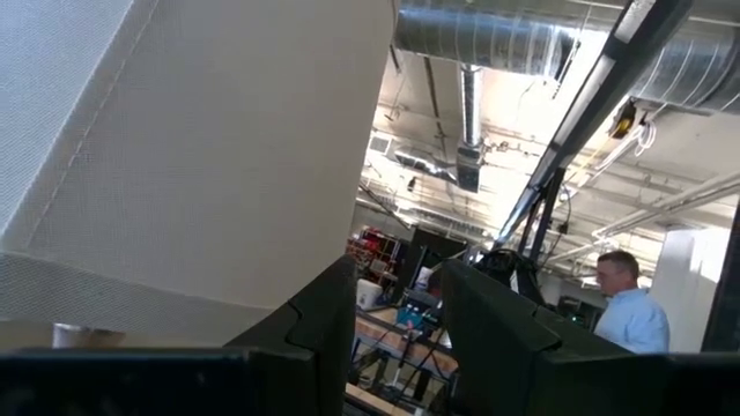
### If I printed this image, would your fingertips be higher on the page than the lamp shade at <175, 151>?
No

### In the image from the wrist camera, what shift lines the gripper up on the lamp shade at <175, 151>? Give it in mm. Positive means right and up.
-78, 31

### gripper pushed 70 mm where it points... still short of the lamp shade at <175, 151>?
No

